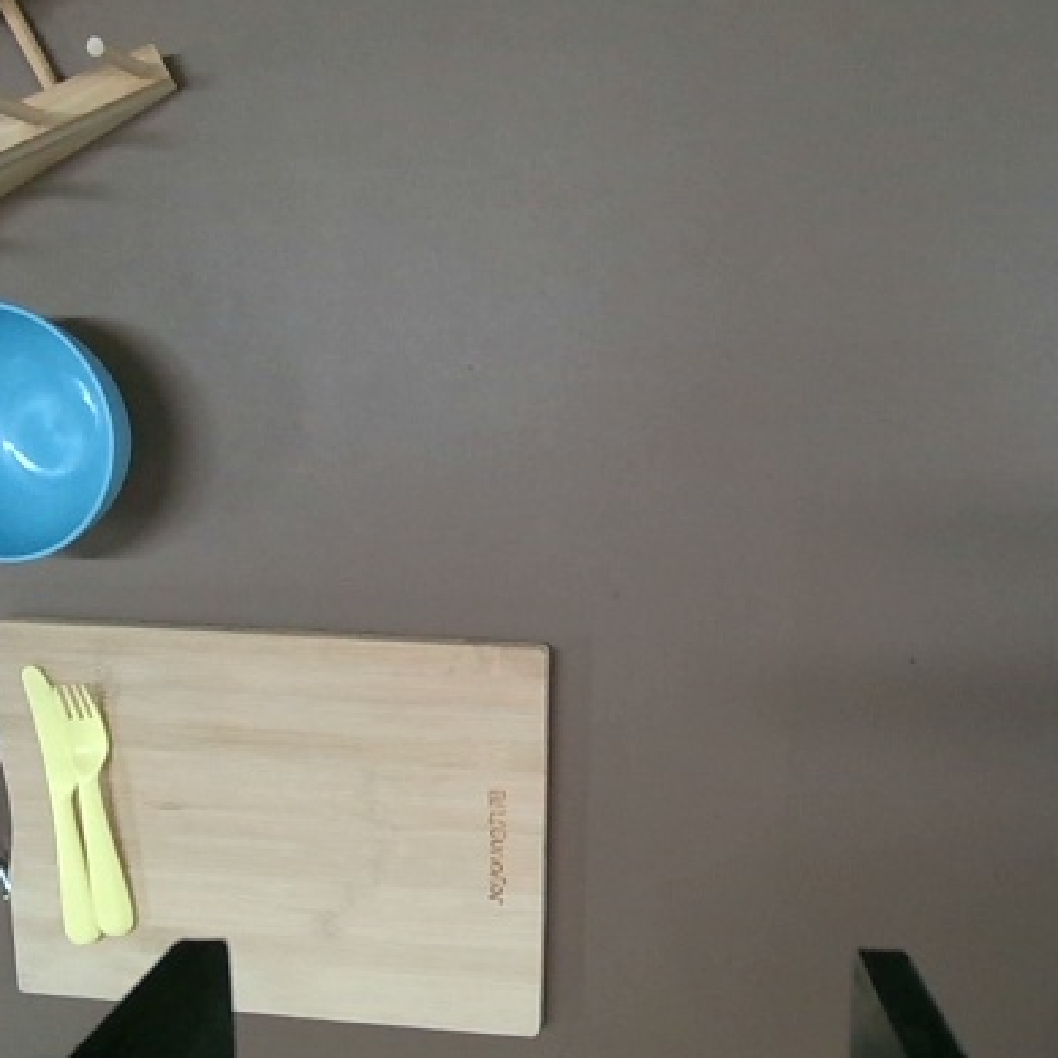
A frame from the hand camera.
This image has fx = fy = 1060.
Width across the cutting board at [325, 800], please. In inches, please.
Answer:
Looks like 12.8 in.
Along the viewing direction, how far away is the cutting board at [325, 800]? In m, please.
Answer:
About 0.615 m from the camera.
